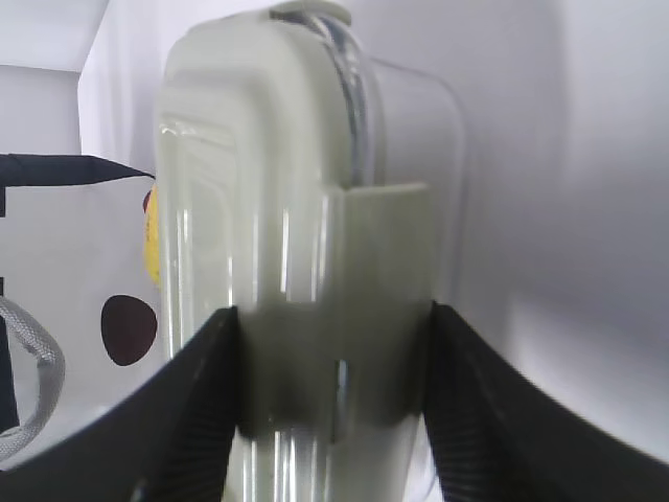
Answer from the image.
**I'd like the distance from the camera to the point at [437, 466]. Give it in inches.**
Roughly 4.1 inches.

**Say the depth of the point at [479, 231]. Give it in inches.**
About 5.4 inches from the camera.

**Which is farther away in this picture, the point at [491, 472] or the point at [504, 325]?**
My answer is the point at [504, 325].

**Give me the range from the camera to the point at [436, 306]. Give it in inches.**
4.5 inches or so.

**In the actual world, the point at [491, 472] is how far from the point at [504, 325]? Give it in inches.**
Roughly 2.6 inches.

